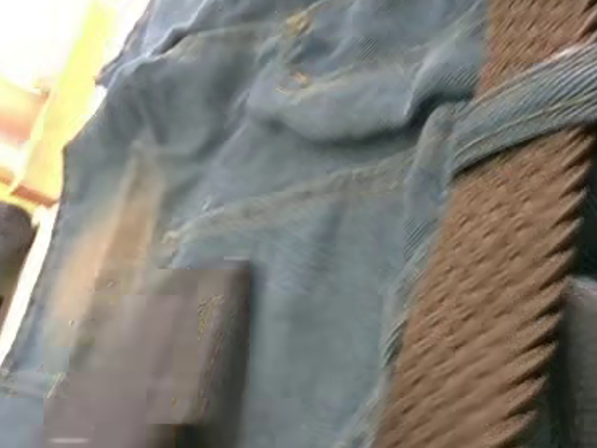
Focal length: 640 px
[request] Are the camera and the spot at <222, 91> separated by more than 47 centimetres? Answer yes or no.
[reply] No
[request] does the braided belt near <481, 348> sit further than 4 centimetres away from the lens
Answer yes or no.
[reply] Yes
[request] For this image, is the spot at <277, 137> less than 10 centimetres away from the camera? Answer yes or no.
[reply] No
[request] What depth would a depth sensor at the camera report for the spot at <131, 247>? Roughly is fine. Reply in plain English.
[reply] 34 centimetres, roughly.
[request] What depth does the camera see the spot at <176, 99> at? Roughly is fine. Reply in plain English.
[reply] 33 centimetres or so.
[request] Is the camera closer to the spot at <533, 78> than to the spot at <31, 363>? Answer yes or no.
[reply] Yes
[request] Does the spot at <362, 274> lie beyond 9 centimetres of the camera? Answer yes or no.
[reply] Yes
